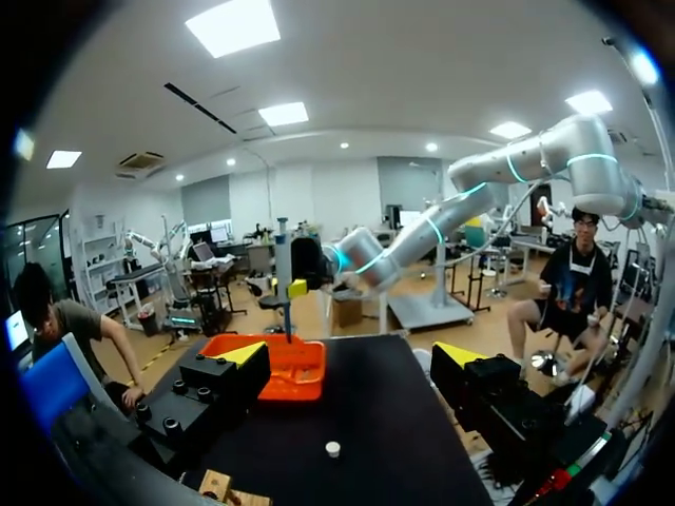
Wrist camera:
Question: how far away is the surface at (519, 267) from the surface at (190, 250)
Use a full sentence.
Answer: As the crow flies, the surface at (190, 250) to the surface at (519, 267) is 5.72 m.

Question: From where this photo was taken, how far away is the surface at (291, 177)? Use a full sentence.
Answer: From the viewpoint of this photo, the surface at (291, 177) is 4.74 m away.

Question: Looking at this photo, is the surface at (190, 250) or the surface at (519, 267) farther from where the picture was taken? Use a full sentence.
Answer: Between the surface at (190, 250) and the surface at (519, 267), the object deeper in the scene is the surface at (519, 267).

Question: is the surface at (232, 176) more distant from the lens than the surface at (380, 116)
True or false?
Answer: True

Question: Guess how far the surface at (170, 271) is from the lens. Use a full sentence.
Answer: Relative to the camera, the surface at (170, 271) sits at a depth of 2.13 m.

